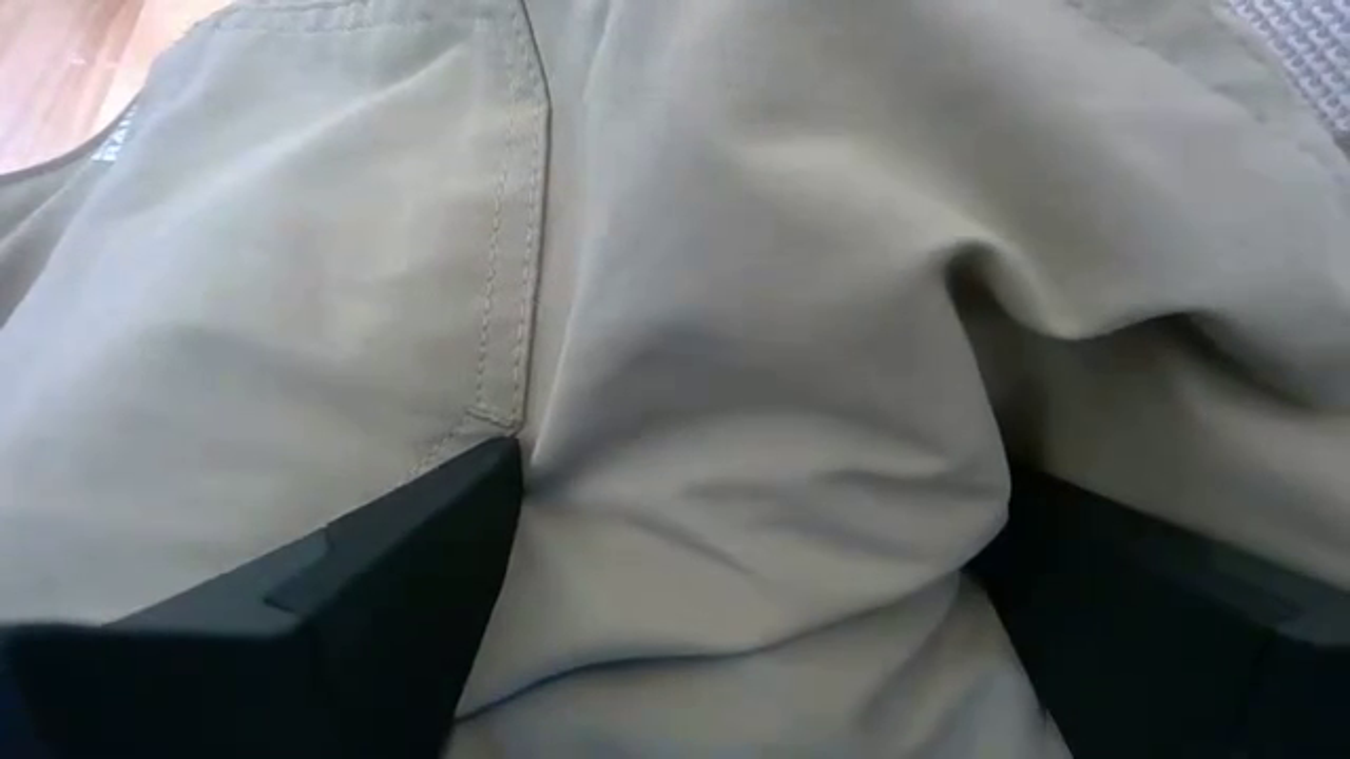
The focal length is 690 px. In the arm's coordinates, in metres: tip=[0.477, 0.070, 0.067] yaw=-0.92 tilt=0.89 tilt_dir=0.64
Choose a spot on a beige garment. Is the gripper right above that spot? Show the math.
Beige garment: pixel (737, 317)
Spot straight below the gripper: (740, 498)
Offset right in the image ≈ -0.004 m
Offset up in the image ≈ 0.009 m
Image right, in the arm's axes = (cos(yaw), sin(yaw)) = (cos(-0.92), sin(-0.92)) = (0.606, -0.796)
Image up, in the arm's axes = (-sin(yaw), cos(yaw)) = (0.796, 0.606)
Move = offset right × image right + offset up × image up = -0.004 × (0.606, -0.796) + 0.009 × (0.796, 0.606) = (0.005, 0.009) m
Goal = tip + move = (0.477, 0.070) + (0.005, 0.009) = (0.482, 0.079) m
Length of the move = √(0.005² + 0.009²) = 0.010 m
Lined up (within 0.02 m)? 0.010 < 0.02, so yes
